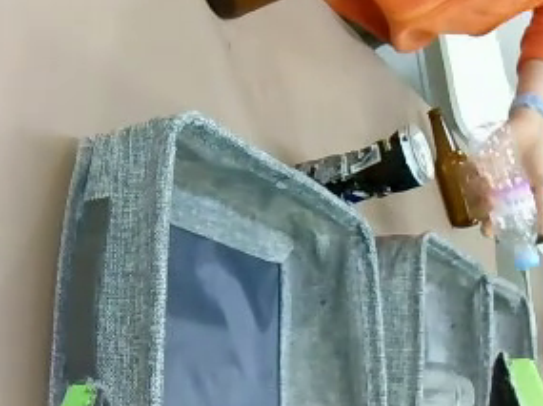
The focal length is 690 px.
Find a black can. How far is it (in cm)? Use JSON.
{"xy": [397, 164], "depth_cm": 57.9}
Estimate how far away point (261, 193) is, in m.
0.503
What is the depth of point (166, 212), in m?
0.365
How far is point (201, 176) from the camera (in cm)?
46.8
